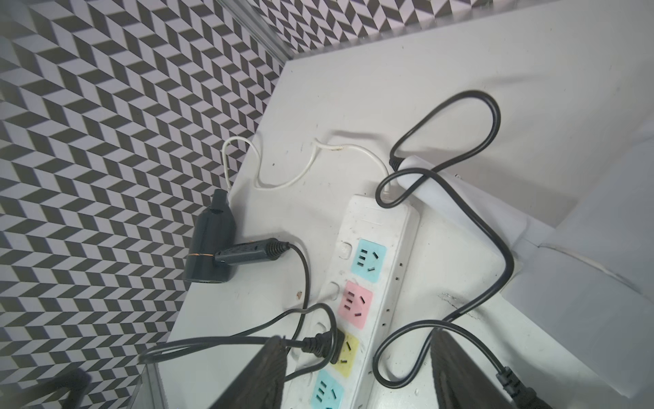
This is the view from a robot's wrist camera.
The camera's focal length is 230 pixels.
<question>How much left-right adjustment before the fingers are lined up with the white blow dryer at (x=437, y=197)?
A. left 79 millimetres
B. right 79 millimetres</question>
<answer>B.</answer>
<question>Give the along-axis distance from the fingertip plane to the white blow dryer at (x=437, y=197).
A. 56 millimetres
B. 118 millimetres</question>
<answer>B.</answer>
